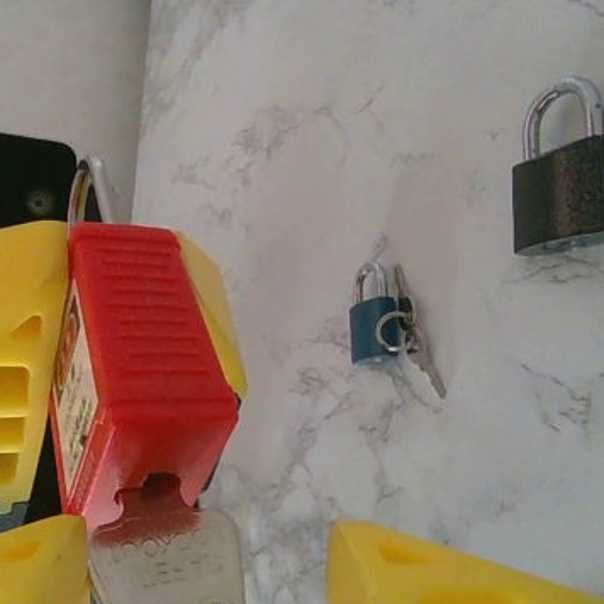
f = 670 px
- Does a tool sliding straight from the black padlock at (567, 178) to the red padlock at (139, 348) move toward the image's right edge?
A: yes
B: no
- B
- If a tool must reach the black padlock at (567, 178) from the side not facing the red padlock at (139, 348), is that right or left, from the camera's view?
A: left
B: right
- B
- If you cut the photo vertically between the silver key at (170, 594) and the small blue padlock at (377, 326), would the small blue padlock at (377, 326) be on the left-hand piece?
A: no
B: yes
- A
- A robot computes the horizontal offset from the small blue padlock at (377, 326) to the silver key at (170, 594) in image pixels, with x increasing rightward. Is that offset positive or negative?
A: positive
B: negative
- B
